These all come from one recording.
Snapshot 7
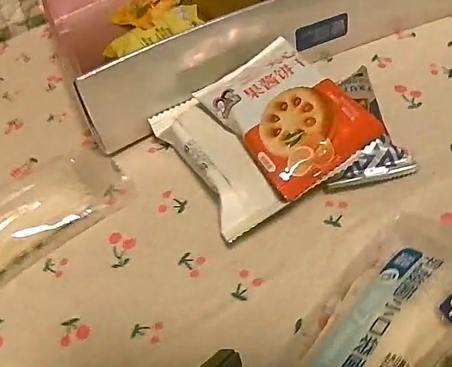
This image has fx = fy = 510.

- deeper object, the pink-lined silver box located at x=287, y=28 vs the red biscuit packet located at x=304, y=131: pink-lined silver box
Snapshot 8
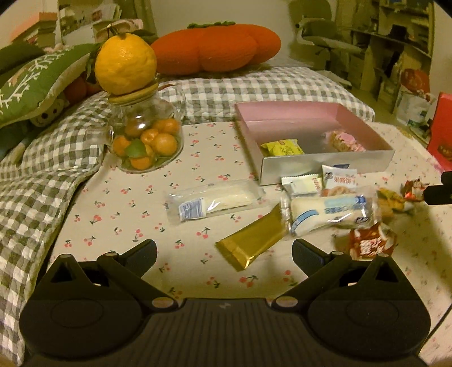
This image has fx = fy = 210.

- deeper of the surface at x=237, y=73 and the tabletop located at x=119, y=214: surface at x=237, y=73
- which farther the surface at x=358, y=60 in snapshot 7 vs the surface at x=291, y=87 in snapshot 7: surface at x=358, y=60 in snapshot 7
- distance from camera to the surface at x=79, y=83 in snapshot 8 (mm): 448
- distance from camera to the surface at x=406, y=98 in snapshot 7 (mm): 233
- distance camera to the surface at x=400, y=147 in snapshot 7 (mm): 205
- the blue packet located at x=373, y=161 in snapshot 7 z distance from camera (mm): 199
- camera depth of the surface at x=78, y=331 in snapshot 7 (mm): 188
